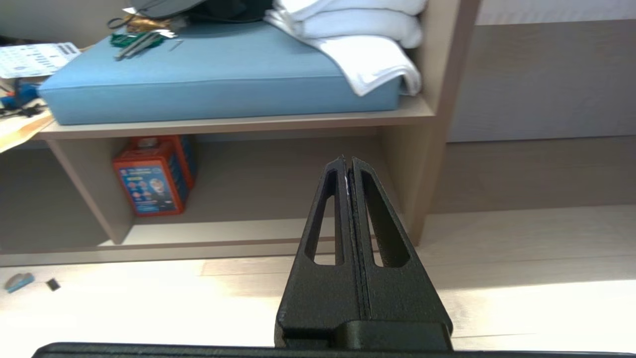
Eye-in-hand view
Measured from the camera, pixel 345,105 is 66.1 centimetres away.
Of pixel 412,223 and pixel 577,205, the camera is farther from pixel 577,205.
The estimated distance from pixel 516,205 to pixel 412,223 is 44.3 centimetres.
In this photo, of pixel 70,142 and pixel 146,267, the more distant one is pixel 146,267.
